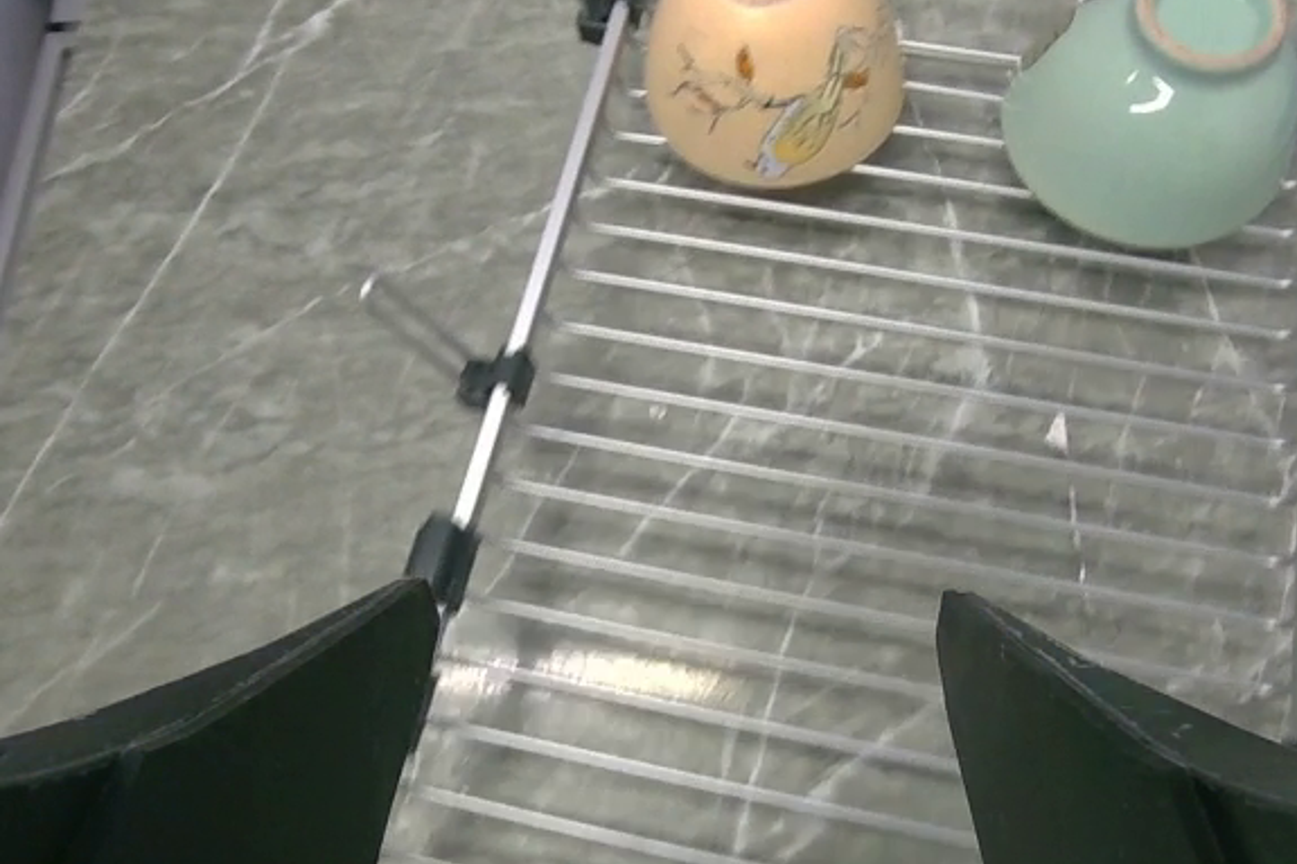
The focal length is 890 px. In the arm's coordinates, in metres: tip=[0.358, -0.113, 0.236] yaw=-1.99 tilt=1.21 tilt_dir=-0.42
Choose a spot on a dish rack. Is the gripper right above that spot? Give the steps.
Dish rack: pixel (874, 393)
Spot straight below the gripper: (713, 721)
Offset right in the image ≈ 0.070 m
Offset up in the image ≈ 0.143 m
Image right, in the arm's axes = (cos(yaw), sin(yaw)) = (cos(-1.99), sin(-1.99)) = (-0.407, -0.913)
Image up, in the arm's axes = (-sin(yaw), cos(yaw)) = (0.913, -0.407)
Move = offset right × image right + offset up × image up = 0.070 × (-0.407, -0.913) + 0.143 × (0.913, -0.407) = (0.102, -0.122) m
Target = tip + move = (0.358, -0.113) + (0.102, -0.122) = (0.460, -0.235) m
Length of the move = √(0.102² + (-0.122)²) = 0.159 m
Lined up (within 0.02 m)? 0.159 ≥ 0.02, so no
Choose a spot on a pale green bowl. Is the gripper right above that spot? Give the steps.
Pale green bowl: pixel (1151, 125)
Spot straight below the gripper: (713, 721)
Offset right in the image ≈ 0.162 m
Offset up in the image ≈ 0.207 m
Image right, in the arm's axes = (cos(yaw), sin(yaw)) = (cos(-1.99), sin(-1.99)) = (-0.407, -0.913)
Image up, in the arm's axes = (-sin(yaw), cos(yaw)) = (0.913, -0.407)
Move = offset right × image right + offset up × image up = 0.162 × (-0.407, -0.913) + 0.207 × (0.913, -0.407) = (0.123, -0.232) m
Target = tip + move = (0.358, -0.113) + (0.123, -0.232) = (0.481, -0.345) m
Length of the move = √(0.123² + (-0.232)²) = 0.263 m
Lined up (within 0.02 m)? 0.263 ≥ 0.02, so no
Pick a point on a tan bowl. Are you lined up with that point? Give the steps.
Tan bowl: pixel (774, 55)
Spot straight below the gripper: (713, 721)
Offset right in the image ≈ 0.023 m
Offset up in the image ≈ 0.234 m
Image right, in the arm's axes = (cos(yaw), sin(yaw)) = (cos(-1.99), sin(-1.99)) = (-0.407, -0.913)
Image up, in the arm's axes = (-sin(yaw), cos(yaw)) = (0.913, -0.407)
Move = offset right × image right + offset up × image up = 0.023 × (-0.407, -0.913) + 0.234 × (0.913, -0.407) = (0.204, -0.116) m
Target = tip + move = (0.358, -0.113) + (0.204, -0.116) = (0.562, -0.229) m
Length of the move = √(0.204² + (-0.116)²) = 0.235 m
Lined up (within 0.02 m)? 0.235 ≥ 0.02, so no
